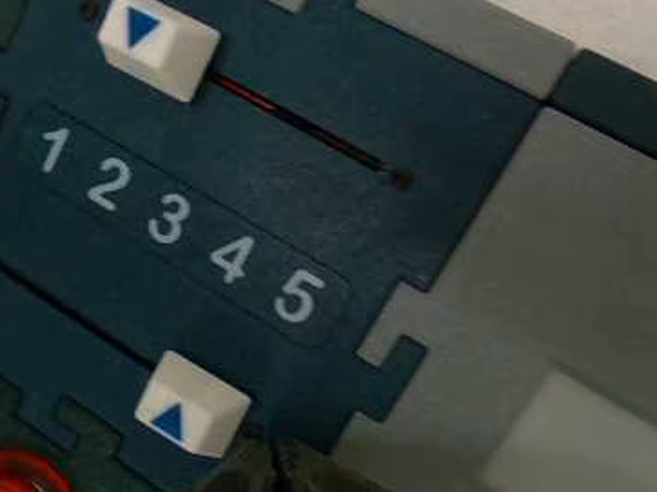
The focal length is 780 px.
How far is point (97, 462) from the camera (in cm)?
16.3
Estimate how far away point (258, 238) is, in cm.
14.5
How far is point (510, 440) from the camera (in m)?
0.135
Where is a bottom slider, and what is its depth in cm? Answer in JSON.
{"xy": [189, 405], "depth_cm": 13.9}
